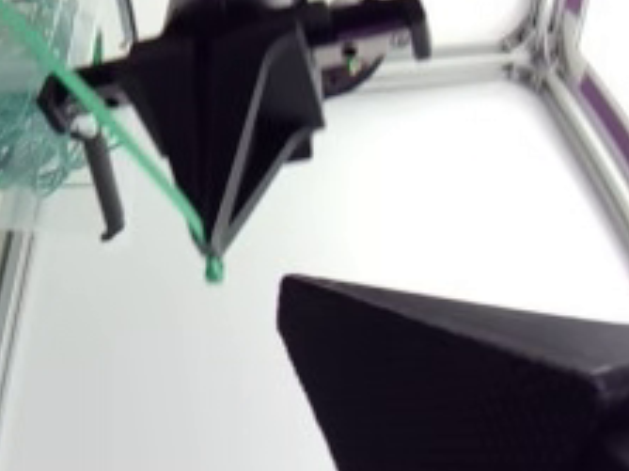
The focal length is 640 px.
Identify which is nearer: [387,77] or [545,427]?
[545,427]

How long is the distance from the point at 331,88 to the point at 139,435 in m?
0.398

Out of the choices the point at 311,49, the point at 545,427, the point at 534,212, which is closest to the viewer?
the point at 545,427

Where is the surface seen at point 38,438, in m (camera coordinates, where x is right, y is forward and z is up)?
(-0.252, 0.566, -0.208)

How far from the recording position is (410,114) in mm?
903

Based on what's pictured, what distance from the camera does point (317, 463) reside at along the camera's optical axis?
1.908 feet

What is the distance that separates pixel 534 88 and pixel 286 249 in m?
0.488

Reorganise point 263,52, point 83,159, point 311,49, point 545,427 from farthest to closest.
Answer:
point 83,159, point 311,49, point 263,52, point 545,427

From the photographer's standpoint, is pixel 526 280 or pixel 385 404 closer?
pixel 385 404

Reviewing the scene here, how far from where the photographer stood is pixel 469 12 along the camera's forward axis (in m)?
0.895

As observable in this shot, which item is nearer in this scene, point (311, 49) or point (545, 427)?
point (545, 427)

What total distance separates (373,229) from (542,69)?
38.1cm

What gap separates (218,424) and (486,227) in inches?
15.42

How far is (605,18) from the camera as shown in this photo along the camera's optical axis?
2.621ft

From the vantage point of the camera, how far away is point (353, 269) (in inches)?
28.63

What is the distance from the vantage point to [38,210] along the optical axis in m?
0.508

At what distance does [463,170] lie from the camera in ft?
2.741

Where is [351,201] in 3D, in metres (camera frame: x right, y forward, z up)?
(0.045, 0.793, 0.040)

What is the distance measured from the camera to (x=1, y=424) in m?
0.558

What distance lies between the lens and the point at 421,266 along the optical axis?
2.408 feet

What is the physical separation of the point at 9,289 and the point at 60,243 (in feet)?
0.376

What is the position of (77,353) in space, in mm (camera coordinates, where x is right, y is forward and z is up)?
(-239, 632, -129)

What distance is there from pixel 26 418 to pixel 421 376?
1.982 feet
